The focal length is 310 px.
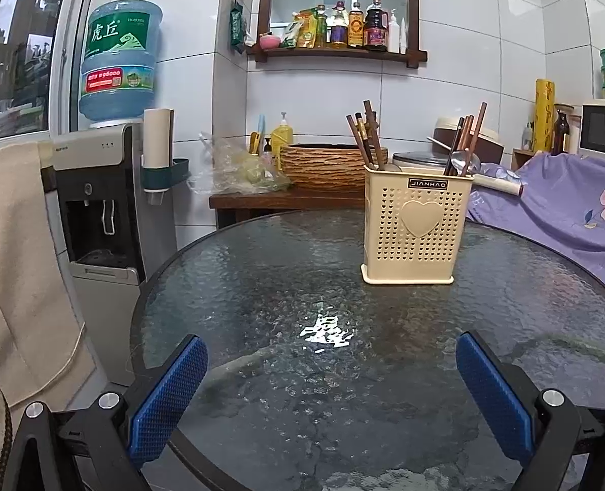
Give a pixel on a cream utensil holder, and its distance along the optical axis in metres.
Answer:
(417, 228), 0.385 metres

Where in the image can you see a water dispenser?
(100, 188)

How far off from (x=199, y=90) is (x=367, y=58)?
73.8 centimetres

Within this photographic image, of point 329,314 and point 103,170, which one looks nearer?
point 329,314

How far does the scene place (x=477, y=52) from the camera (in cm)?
108.3

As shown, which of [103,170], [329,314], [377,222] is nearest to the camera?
[329,314]

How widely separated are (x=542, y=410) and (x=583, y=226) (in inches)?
38.97

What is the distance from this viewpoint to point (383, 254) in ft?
1.332

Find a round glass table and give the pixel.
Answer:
(283, 289)

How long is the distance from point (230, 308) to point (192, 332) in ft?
0.202

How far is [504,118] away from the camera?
1.181 metres

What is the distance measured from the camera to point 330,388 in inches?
9.67

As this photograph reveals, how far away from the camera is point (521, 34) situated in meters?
0.994

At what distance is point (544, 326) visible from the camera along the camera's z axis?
0.960 feet

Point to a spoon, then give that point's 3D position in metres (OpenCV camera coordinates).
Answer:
(460, 162), at (0.224, -0.119, 0.392)

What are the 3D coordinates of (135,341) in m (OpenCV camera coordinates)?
(-0.185, 0.104, 0.296)

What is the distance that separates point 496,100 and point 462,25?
1.333 ft

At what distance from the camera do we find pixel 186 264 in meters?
0.482

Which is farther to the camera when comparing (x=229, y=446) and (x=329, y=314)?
(x=329, y=314)

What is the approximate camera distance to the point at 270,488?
0.156 metres

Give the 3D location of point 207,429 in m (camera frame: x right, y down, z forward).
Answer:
(-0.076, 0.141, 0.201)
